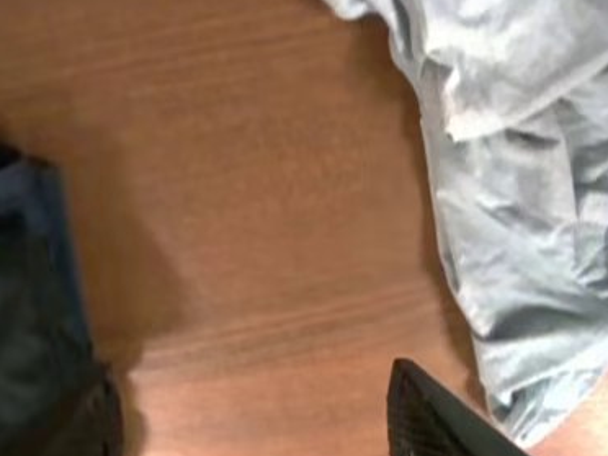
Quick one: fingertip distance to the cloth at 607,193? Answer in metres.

Roughly 0.277 m.

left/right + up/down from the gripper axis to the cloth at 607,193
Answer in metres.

Right: 0.192 m / down: 0.052 m.

